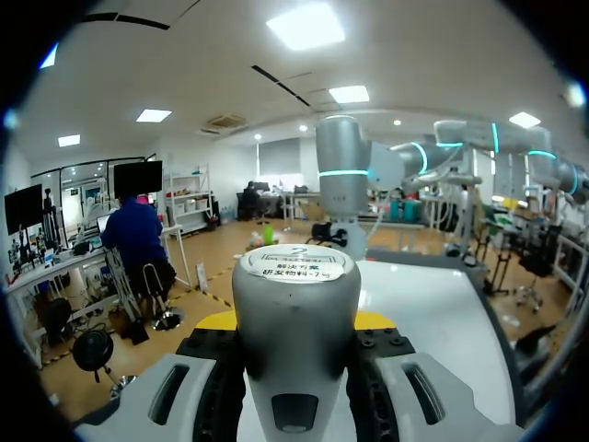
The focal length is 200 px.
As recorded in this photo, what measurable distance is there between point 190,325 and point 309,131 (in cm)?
494.2

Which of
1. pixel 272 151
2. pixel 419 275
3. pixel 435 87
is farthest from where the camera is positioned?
pixel 272 151

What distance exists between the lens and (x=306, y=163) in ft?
17.421

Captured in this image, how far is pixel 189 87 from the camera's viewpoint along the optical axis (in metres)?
1.906

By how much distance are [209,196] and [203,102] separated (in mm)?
2636

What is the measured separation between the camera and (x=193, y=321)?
1.388 m

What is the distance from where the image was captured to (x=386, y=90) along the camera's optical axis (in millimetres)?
2402

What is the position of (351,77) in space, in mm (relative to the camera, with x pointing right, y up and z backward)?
(754, 2193, -2149)

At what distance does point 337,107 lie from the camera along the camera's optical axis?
333.9 cm

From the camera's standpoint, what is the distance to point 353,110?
3.370 meters

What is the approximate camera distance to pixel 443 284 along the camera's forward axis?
0.486 meters

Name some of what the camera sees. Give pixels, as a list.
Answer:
- probe (294, 295)

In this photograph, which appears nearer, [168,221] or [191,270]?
[168,221]

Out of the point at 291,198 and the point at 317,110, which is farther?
the point at 291,198

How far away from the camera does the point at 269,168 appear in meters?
5.655

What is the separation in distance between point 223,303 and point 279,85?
3014mm

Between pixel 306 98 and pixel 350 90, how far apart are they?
0.818 metres

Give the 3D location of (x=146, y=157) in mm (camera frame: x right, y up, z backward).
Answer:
(-4145, 1905, -3835)
